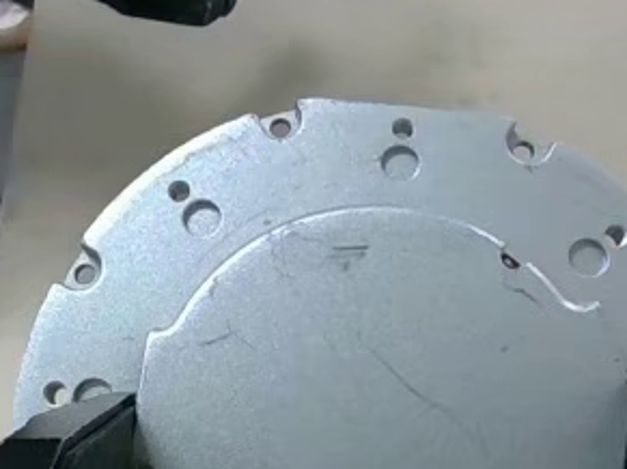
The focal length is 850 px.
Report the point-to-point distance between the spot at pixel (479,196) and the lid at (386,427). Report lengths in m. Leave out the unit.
0.030
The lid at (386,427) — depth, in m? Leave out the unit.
0.092
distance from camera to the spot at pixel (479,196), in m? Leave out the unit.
0.103
